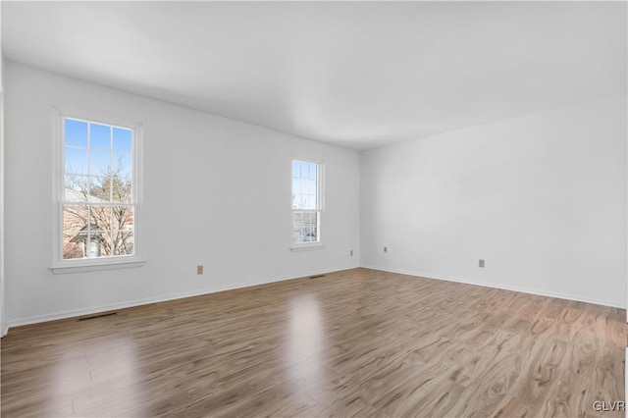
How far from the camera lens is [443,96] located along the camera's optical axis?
3639 millimetres

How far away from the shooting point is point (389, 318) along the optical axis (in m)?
3.17

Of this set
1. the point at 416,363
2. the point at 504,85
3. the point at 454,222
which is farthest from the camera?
the point at 454,222

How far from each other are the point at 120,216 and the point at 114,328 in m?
1.33

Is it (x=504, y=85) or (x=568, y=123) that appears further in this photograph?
(x=568, y=123)

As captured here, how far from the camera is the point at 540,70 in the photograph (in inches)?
117

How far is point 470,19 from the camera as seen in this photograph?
2205 mm

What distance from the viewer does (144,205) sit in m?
3.69

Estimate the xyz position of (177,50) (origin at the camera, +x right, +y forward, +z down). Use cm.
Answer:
(-119, 264, -138)

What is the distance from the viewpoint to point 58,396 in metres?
1.78

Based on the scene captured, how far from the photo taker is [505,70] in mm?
2961

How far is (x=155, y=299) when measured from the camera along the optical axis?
3736 mm

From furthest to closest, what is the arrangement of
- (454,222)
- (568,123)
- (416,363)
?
(454,222) → (568,123) → (416,363)

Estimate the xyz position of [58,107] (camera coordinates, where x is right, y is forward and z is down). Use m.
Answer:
(-2.64, 3.13, -1.05)

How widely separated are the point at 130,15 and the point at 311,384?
2.83m

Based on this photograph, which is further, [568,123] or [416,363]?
[568,123]

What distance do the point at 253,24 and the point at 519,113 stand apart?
384 cm

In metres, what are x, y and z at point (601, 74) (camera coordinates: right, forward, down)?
(2.91, 3.07, -1.36)

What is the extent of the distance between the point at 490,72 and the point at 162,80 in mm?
3375

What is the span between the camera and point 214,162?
4.33 m

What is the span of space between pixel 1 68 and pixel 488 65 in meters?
4.37

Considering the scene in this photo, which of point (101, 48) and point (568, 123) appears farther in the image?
point (568, 123)

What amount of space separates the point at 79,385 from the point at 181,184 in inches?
100
